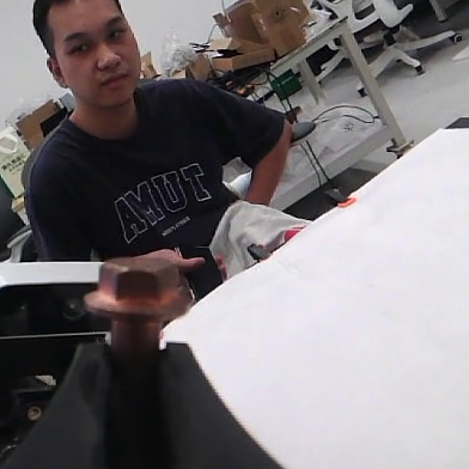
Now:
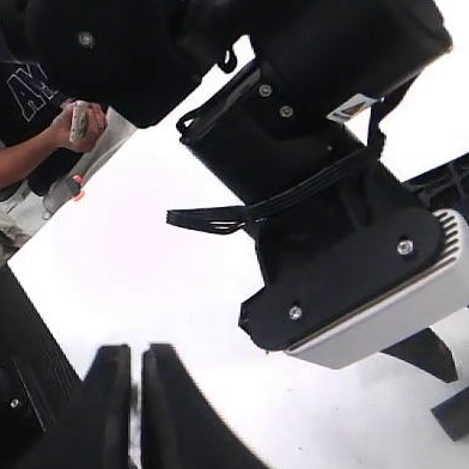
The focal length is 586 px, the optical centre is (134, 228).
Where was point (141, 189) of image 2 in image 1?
[222, 351]
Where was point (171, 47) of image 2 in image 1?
moved
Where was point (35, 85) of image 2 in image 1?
[141, 210]
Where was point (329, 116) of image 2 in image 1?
moved
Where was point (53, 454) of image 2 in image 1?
on the gripper
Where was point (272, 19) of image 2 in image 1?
moved
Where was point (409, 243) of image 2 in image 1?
moved
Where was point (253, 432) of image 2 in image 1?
out of view
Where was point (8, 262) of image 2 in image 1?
hidden
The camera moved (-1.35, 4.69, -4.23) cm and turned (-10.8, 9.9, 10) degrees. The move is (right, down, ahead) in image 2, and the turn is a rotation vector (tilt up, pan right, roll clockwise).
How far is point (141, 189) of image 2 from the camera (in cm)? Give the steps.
Same point in image 1: (222, 351)
Lens distortion: small
With the camera's turn undone = (222, 351) rotated by (10.8, -9.9, -10) degrees = (129, 230)
Shift in y = 230 - 189 = 41 px
Pixels from centre = 230 - 228 = 2 px
Depth = (focal length * move down - pixels from centre * move ahead) / shift = (586 * 4.69 - 2 * (-4.23)) / 41 = (2748.34 - (-8.46)) / 41 = 2756.8 / 41 = 67.2 cm
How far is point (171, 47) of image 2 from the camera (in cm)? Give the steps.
Same point in image 1: it moved, so can't triangulate
Depth by eye ≈ 22.3 cm
